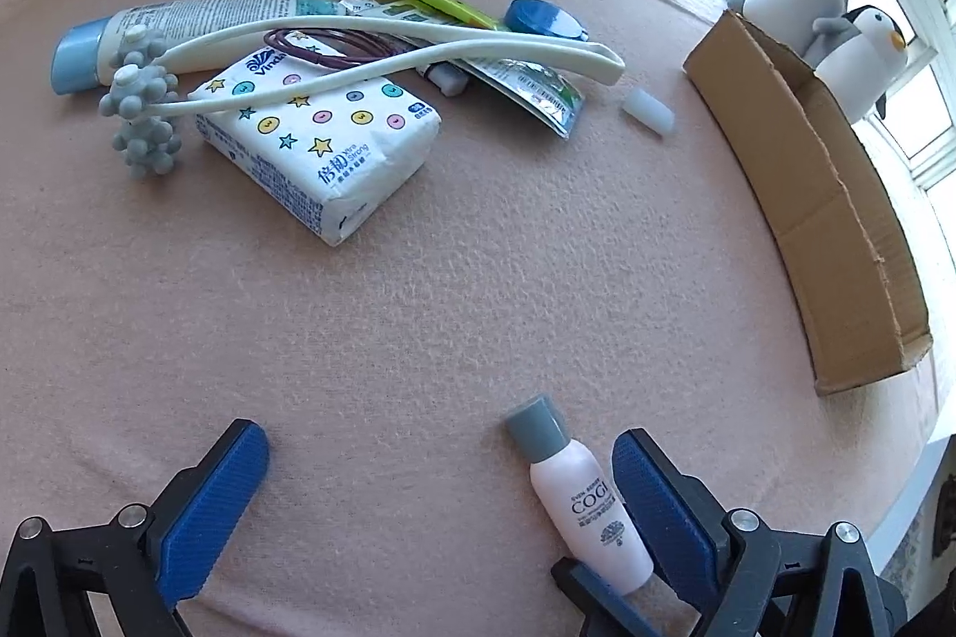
Relative to the small white cap near (637, 104), is steering to the left a move away from or toward it?
Away from.

Would a stick that only spans the distance from the camera to the grey cap near (537, 428) be long enough to touch the small white cap near (637, 104) from the camera?
No.

